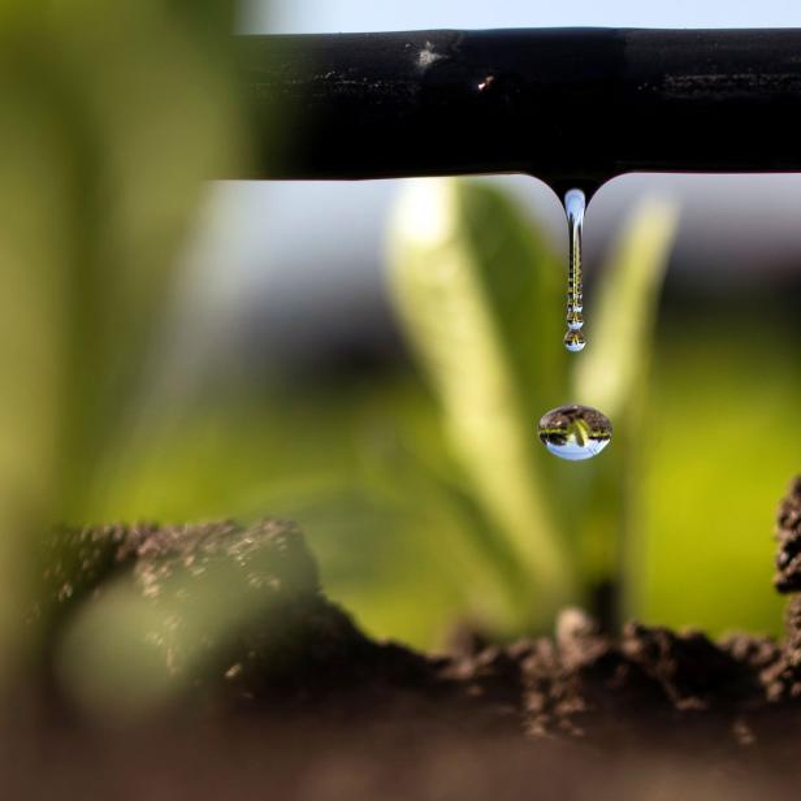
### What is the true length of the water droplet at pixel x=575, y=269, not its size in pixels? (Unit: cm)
It's about 1.6 cm long.

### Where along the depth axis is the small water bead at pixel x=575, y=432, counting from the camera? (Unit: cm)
Close to 16.2 cm.

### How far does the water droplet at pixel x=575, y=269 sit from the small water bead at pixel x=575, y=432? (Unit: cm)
Roughly 1.6 cm.

